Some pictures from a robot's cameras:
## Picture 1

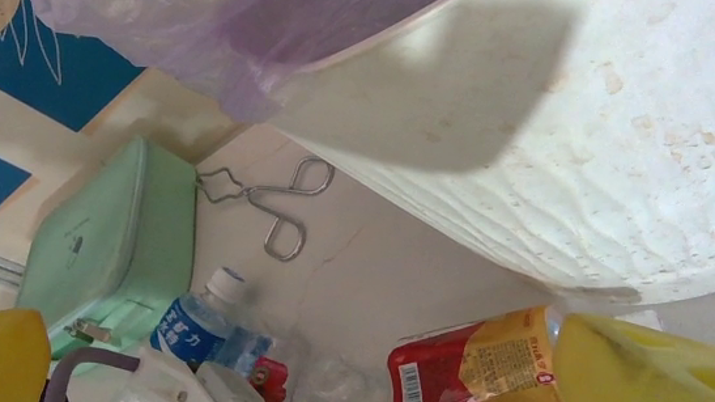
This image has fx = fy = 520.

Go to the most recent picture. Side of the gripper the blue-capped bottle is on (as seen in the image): left
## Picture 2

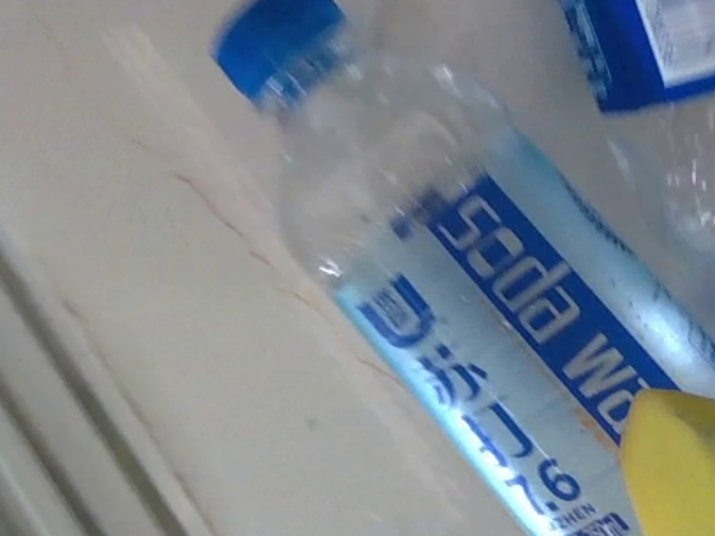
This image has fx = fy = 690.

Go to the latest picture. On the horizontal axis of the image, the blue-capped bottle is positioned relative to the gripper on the right.
